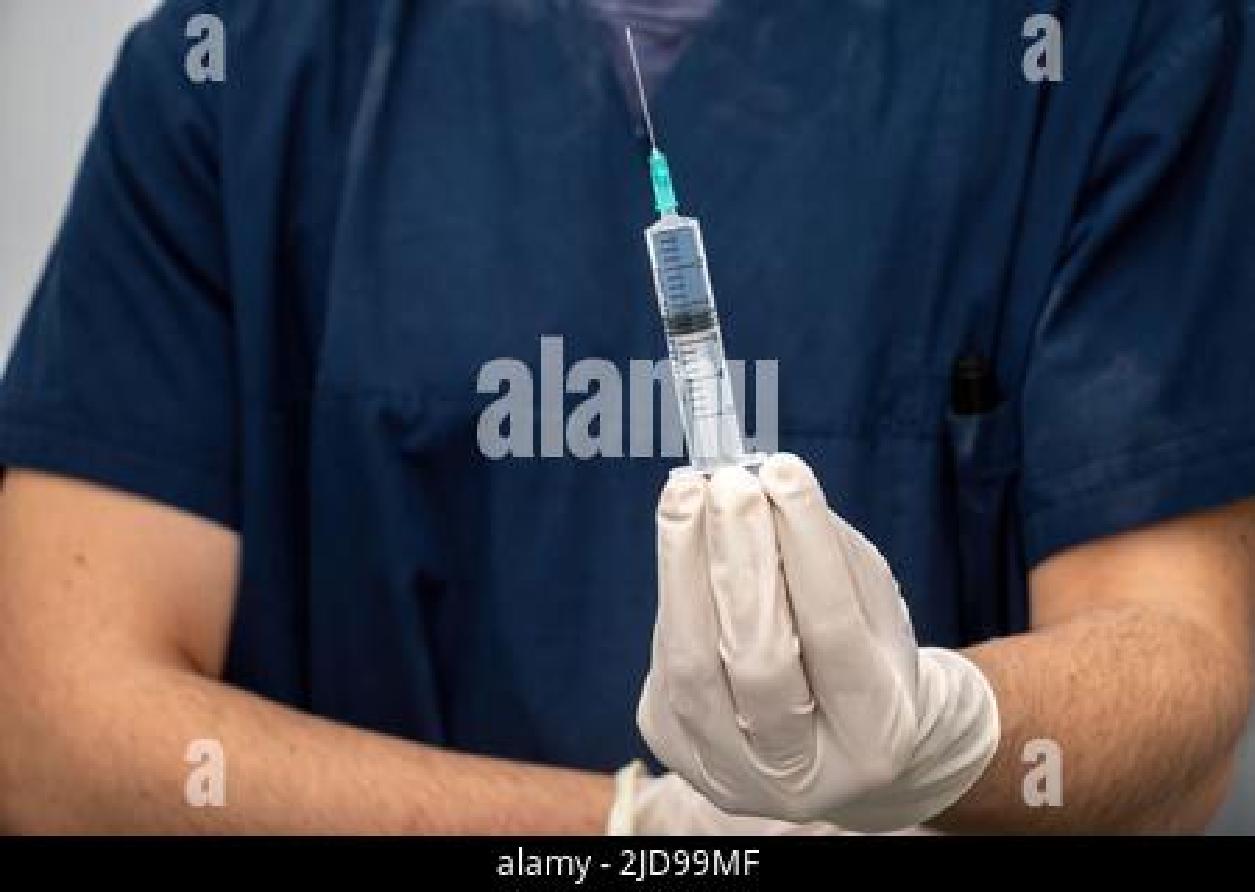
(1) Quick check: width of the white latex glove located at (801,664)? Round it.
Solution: 9 cm.
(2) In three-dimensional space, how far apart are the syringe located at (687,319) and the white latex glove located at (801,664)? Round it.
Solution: 12 cm.
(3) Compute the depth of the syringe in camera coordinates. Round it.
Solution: 90 cm.
